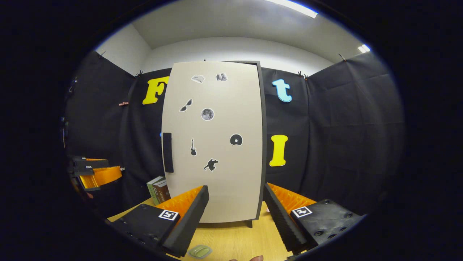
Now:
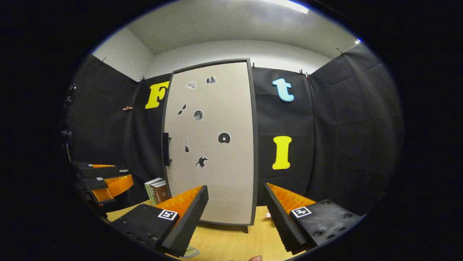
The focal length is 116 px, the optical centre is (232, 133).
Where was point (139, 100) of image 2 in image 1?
[136, 96]
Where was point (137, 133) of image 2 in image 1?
[136, 131]
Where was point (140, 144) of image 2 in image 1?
[138, 144]
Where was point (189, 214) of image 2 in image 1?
on the gripper
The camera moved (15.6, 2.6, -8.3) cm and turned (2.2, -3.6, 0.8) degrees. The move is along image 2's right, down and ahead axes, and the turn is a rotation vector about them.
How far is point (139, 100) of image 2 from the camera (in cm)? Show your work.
Match in image 1: (136, 96)
Lens distortion: too large to triangulate
Estimated depth ~ 84.9 cm
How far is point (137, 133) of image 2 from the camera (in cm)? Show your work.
Match in image 1: (136, 131)
Lens distortion: too large to triangulate
Estimated depth ~ 81.6 cm
